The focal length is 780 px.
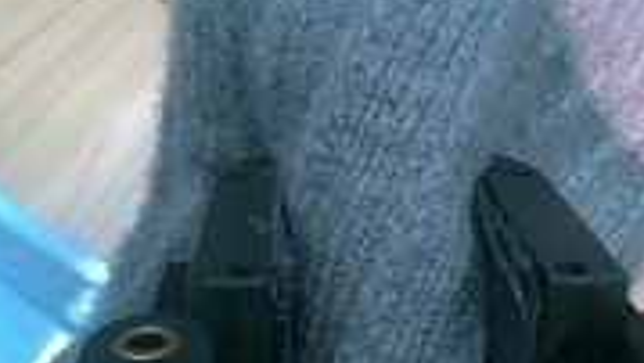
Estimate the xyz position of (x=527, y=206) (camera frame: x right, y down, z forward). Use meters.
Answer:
(0.024, 0.003, 0.092)

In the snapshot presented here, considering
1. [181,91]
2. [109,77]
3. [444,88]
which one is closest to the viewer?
[444,88]

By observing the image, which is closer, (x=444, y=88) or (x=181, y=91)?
(x=444, y=88)

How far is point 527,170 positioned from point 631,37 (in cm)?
3.6

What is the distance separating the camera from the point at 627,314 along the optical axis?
0.252ft

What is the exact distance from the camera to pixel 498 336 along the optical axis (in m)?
0.088

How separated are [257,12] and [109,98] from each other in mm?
221

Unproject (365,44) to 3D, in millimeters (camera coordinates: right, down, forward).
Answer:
(5, -17, 98)

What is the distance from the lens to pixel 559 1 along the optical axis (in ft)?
0.370

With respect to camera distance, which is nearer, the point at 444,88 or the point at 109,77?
the point at 444,88

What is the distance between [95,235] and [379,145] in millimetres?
213

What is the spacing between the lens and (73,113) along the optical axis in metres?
0.310

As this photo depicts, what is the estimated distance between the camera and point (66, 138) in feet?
1.001

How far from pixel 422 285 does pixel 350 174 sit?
16 mm

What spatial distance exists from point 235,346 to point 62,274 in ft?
0.450

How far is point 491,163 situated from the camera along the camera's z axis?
10.4cm

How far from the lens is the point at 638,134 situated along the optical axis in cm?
12.4

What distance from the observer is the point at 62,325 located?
0.266 metres

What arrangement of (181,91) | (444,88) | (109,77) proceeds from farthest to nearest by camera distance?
(109,77)
(181,91)
(444,88)

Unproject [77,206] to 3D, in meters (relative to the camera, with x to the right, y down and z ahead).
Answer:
(-0.091, 0.010, 0.292)

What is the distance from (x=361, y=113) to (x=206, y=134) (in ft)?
0.107

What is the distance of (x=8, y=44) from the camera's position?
0.325 meters
